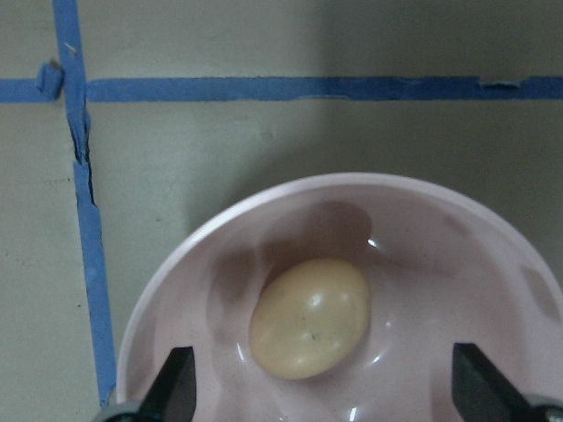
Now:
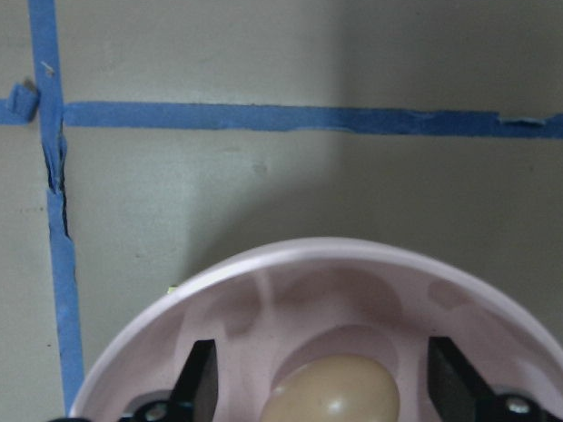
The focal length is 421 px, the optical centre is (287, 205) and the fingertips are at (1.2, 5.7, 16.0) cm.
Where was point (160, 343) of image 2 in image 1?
[180, 295]
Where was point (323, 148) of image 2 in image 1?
[323, 115]
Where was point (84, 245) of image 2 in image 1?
[109, 211]
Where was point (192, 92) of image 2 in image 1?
[203, 67]
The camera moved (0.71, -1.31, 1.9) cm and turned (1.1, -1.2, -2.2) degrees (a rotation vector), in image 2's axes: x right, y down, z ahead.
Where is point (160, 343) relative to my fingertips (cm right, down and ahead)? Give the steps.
Match in image 1: (180, 295)
Lens distortion: small
Corrected for the turn = (180, 295) rotated by (-1.1, 1.2, 2.2) degrees = (185, 299)
Shift in y = 299 - 343 = -44 px
Pixels from centre = 299 - 205 = 94 px
Depth = (focal length × move down - pixels from centre × move ahead) / shift = (421 × (-1.31) - 94 × 1.9) / (-44) = (-551.51 - 178.6) / (-44) = -730.11 / (-44) = 16.6 cm
Right of the camera = (x - centre x) × depth / focal length = (160 - 287) × 16.6 / 421 = -5.0 cm
Down from the camera = (y - centre y) × depth / focal length = (343 - 205) × 16.6 / 421 = 5.4 cm
From the fingertips = (right, down, depth) - fingertips = (-5.0, 5.4, 16.6) - (1.2, 5.7, 16.0) = (-6.2, -0.3, 0.6) cm
Between the fingers? no
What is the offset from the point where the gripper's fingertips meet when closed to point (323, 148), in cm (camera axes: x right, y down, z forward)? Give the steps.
Match in image 1: (323, 115)
Lens distortion: small
Corrected for the turn = (323, 115) rotated by (-1.1, 1.2, 2.2) degrees = (335, 125)
Shift in y = 125 - 148 = -23 px
Pixels from centre = 125 - 205 = -80 px
Depth = (focal length × move down - pixels from centre × move ahead) / shift = (421 × (-1.31) - (-80) × 1.9) / (-23) = (-551.51 - (-152)) / (-23) = -399.51 / (-23) = 17.4 cm
Right of the camera = (x - centre x) × depth / focal length = (323 - 287) × 17.4 / 421 = 1.5 cm
Down from the camera = (y - centre y) × depth / focal length = (148 - 205) × 17.4 / 421 = -2.4 cm
From the fingertips = (right, down, depth) - fingertips = (1.5, -2.4, 17.4) - (1.2, 5.7, 16.0) = (0.3, -8.1, 1.4) cm
Between the fingers? no
